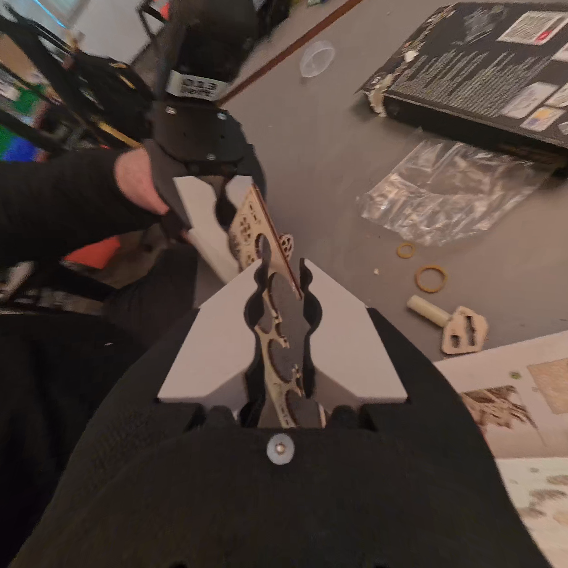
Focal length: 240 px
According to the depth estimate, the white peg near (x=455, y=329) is 154 millimeters from the camera.
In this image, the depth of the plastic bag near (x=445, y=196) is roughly 183 millimeters.
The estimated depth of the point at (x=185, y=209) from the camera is 176 millimeters.
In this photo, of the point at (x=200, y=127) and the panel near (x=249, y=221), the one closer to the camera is the panel near (x=249, y=221).
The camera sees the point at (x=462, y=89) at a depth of 179 millimeters.
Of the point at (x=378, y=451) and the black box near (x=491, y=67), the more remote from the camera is the black box near (x=491, y=67).
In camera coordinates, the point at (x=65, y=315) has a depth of 301 millimeters.
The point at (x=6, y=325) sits 227 millimeters from the camera.
